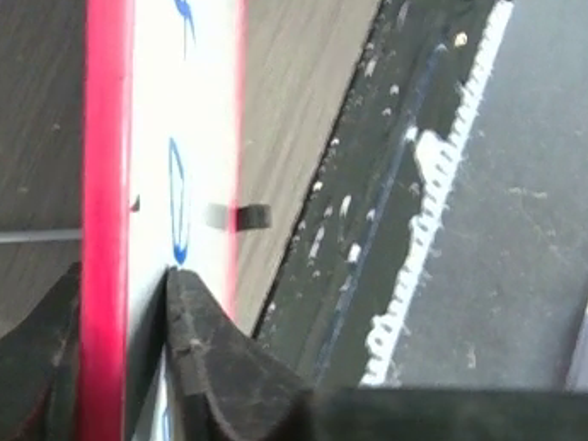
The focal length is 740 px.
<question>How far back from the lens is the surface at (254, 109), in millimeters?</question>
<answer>Roughly 432mm</answer>
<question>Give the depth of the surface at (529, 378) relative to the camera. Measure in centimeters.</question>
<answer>Roughly 68.4cm</answer>
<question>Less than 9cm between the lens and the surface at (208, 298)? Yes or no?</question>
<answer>No</answer>
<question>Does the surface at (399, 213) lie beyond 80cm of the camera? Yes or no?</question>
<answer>No</answer>
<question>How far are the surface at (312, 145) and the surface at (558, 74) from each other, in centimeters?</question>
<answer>Roughly 29.5cm</answer>
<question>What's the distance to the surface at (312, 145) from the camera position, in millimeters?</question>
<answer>Roughly 469mm</answer>
